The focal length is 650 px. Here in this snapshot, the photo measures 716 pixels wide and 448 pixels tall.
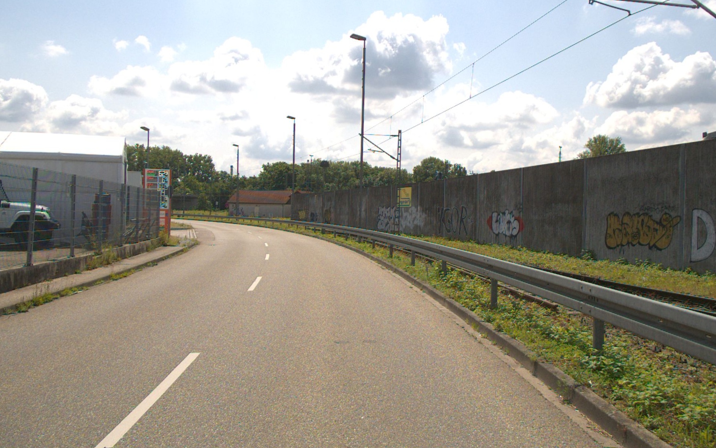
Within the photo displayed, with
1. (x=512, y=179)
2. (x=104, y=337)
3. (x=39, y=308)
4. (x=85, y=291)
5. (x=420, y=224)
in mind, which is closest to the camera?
(x=104, y=337)

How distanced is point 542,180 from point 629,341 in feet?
80.6

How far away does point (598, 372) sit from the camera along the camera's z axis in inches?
224

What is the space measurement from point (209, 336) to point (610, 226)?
20908mm

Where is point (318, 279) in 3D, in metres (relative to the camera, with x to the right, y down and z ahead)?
(-0.88, 1.17, 14.51)

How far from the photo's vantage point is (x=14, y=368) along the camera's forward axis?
21.0 feet

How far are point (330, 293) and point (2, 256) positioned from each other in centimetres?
605

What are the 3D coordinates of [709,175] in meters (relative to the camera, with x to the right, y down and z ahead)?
(10.94, -1.42, 20.19)

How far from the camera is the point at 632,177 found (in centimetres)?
2397

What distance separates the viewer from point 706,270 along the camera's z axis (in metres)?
19.4

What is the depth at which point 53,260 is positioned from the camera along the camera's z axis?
14288 millimetres

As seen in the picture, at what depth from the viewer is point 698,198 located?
20634 millimetres

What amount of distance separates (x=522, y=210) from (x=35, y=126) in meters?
22.2

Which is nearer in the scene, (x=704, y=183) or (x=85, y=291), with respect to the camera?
(x=85, y=291)

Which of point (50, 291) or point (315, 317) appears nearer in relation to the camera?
point (315, 317)

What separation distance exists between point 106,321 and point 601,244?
21.4 m

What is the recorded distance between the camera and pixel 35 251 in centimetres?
1348

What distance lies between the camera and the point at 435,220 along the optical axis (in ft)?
153

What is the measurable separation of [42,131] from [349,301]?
1833 centimetres

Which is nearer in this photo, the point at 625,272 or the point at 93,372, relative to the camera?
the point at 93,372

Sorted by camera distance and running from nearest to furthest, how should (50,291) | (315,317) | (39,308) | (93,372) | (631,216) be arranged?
(93,372), (315,317), (39,308), (50,291), (631,216)

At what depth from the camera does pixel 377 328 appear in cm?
860

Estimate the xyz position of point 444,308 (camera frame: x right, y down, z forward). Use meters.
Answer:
(1.36, 1.26, 10.20)
